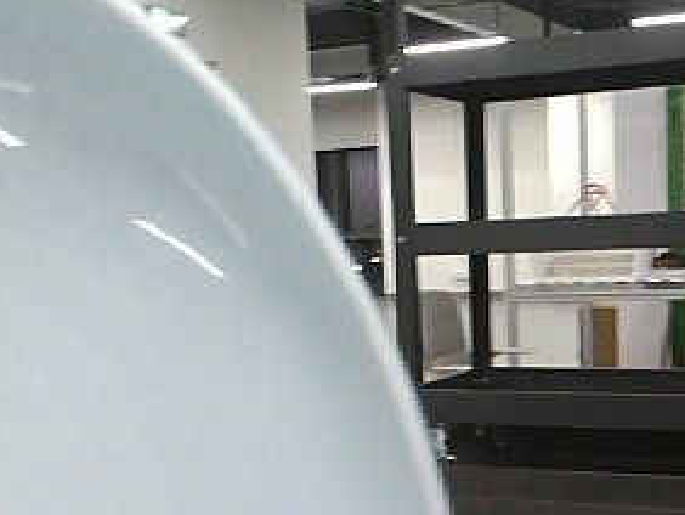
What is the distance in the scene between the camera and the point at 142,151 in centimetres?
14.9

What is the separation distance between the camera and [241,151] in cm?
13.7

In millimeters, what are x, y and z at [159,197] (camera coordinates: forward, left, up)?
(149, 22, 7)

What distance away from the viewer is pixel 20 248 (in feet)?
0.513

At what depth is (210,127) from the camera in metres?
0.139

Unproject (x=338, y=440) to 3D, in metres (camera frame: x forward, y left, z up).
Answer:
(0.138, 0.000, -0.021)

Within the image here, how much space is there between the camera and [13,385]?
155mm

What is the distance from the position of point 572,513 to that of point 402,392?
1.088 meters

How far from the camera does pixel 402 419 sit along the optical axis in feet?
0.426

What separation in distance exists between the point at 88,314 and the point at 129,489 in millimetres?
22

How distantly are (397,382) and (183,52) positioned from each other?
0.044 meters

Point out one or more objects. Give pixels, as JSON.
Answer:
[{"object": "black wheeled shelving cart", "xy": [615, 227]}]

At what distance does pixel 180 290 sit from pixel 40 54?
0.033 metres

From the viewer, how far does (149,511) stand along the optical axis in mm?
147

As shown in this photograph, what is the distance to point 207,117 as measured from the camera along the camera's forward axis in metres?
0.138
